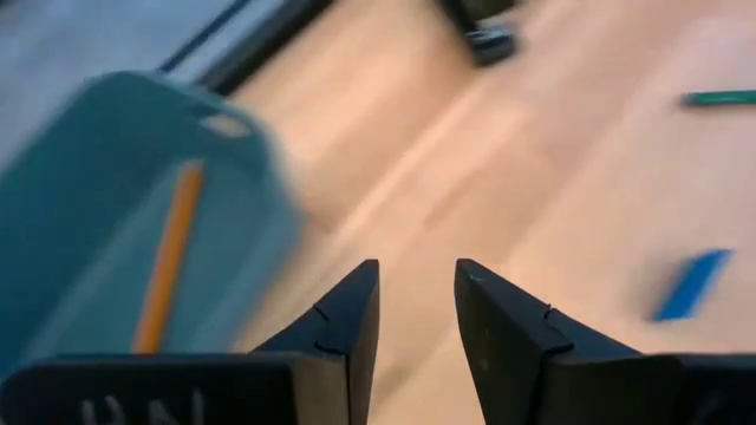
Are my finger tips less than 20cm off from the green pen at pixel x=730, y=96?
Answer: Nope
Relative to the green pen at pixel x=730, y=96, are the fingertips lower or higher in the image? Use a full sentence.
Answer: The fingertips are lower in the image.
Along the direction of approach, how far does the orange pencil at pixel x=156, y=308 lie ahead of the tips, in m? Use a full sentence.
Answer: In the gripper's forward direction, the gap from the tips to the orange pencil at pixel x=156, y=308 measures 0.108m.
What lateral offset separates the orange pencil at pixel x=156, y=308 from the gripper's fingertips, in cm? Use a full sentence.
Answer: Lining my fingers up with the orange pencil at pixel x=156, y=308 takes a sideways move of 15.2cm left.
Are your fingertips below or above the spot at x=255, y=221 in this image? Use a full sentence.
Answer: The fingertips appear below the spot at x=255, y=221 in the image.
